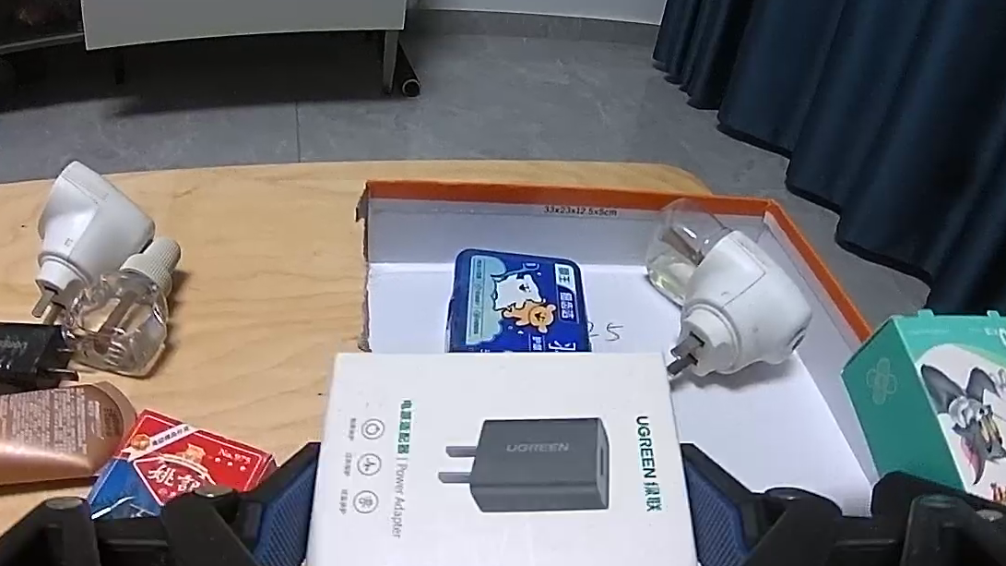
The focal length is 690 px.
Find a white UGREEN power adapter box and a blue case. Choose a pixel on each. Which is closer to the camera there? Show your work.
White UGREEN power adapter box: at (501, 464), depth ≈ 13.2 cm
Blue case: at (517, 300), depth ≈ 29.8 cm
Compare the depths: 13.2 < 29.8
Answer: white UGREEN power adapter box
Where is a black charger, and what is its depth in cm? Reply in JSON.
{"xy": [12, 358], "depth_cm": 24.4}
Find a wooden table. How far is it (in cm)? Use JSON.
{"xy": [246, 224], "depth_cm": 37.2}
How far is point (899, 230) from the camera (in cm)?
112.3
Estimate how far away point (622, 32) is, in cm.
178.0
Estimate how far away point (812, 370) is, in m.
0.332
